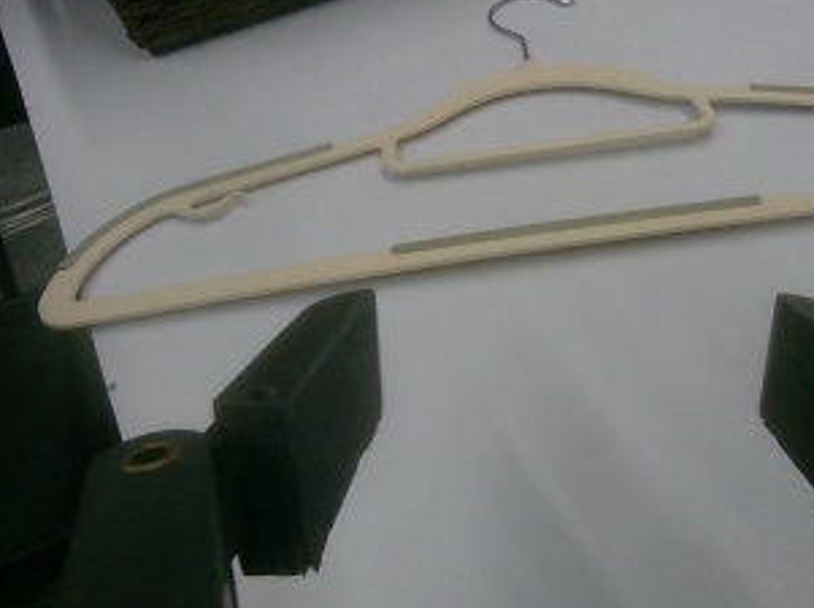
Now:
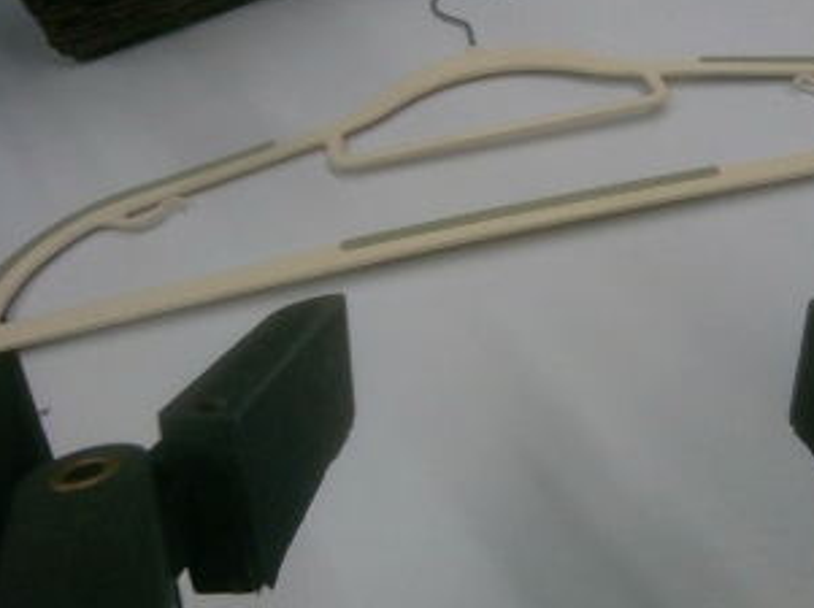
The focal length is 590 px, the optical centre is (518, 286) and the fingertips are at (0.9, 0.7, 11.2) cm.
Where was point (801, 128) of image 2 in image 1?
out of view
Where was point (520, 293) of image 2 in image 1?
[557, 306]
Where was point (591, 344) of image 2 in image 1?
[621, 360]
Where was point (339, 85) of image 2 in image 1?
[396, 91]
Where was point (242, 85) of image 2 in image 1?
[304, 86]
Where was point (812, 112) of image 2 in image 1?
out of view
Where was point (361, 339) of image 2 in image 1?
[395, 337]
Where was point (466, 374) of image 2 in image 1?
[498, 380]
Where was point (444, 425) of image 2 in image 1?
[473, 426]
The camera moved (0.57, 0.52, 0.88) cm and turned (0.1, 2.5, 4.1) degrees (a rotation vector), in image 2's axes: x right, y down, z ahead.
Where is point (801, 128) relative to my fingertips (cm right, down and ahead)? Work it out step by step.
Match in image 1: out of view, so can't triangulate
Depth by eye ≈ 26.0 cm
Right of the camera = (x - centre x) * depth / focal length = (801 - 518) * 26.0 / 590 = 12.5 cm
Down from the camera = (y - centre y) * depth / focal length = (128 - 286) * 26.0 / 590 = -7.0 cm
Offset = (right, down, depth) - fingertips = (12.5, -7.0, 26.0) - (0.9, 0.7, 11.2) = (11.6, -7.7, 14.8) cm
Between the fingers? no
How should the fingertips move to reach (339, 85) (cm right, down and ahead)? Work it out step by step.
Match in image 1: (396, 91)
Lens distortion: small
Without the rotation = (396, 91) rotated by (-0.1, -2.5, -4.1) degrees = (355, 100)
Parallax in x = 355 - 339 = 16 px
Pixels from centre = 355 - 518 = -163 px
Depth = (focal length * move right - pixels from centre * move ahead) / parallax = (590 * 0.57 - (-163) * 0.88) / 16 = (336.3 - (-143.44)) / 16 = 479.74 / 16 = 30.0 cm
Right of the camera = (x - centre x) * depth / focal length = (339 - 518) * 30.0 / 590 = -9.1 cm
Down from the camera = (y - centre y) * depth / focal length = (85 - 286) * 30.0 / 590 = -10.2 cm
Offset = (right, down, depth) - fingertips = (-9.1, -10.2, 30.0) - (0.9, 0.7, 11.2) = (-10.0, -10.9, 18.8) cm
Between the fingers? no
